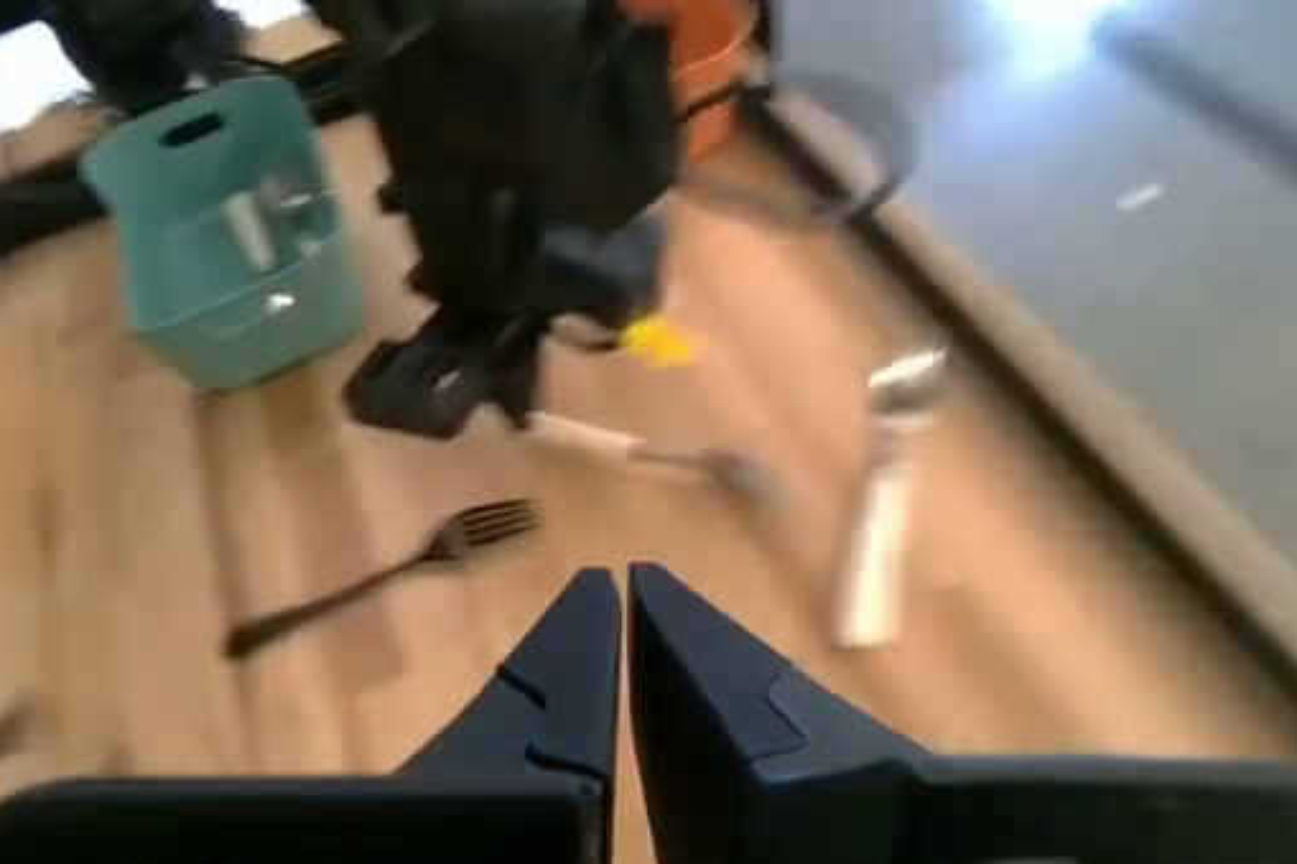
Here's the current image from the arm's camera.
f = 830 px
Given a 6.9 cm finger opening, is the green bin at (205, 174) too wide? Yes
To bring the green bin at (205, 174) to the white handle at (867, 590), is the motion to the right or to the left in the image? Right
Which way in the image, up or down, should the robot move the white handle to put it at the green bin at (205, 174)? Up
